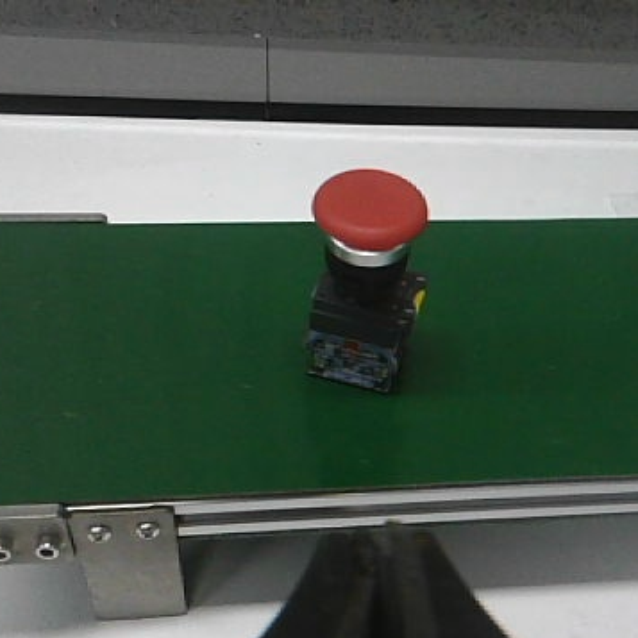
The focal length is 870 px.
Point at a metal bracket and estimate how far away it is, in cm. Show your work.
Position in the image: (125, 544)
Edges: (83, 567), (177, 554)
Span in pixels = √((177 - 83)² + (567 - 554)²) = 95 px
Actual span ≈ 3.3 cm
Distance = focal length × actual span / span in pixels = 870 × 3.3 / 95 = 30.2 cm
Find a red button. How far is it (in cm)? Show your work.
Position in the image: (370, 209)
Edges: (313, 210), (428, 210)
Span in pixels = 428 - 313 = 115 px
Actual span ≈ 3.6 cm
Distance = focal length × actual span / span in pixels = 870 × 3.6 / 115 = 27.2 cm
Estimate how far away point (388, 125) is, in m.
0.59
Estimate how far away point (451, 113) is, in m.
0.60
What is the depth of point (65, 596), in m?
0.34
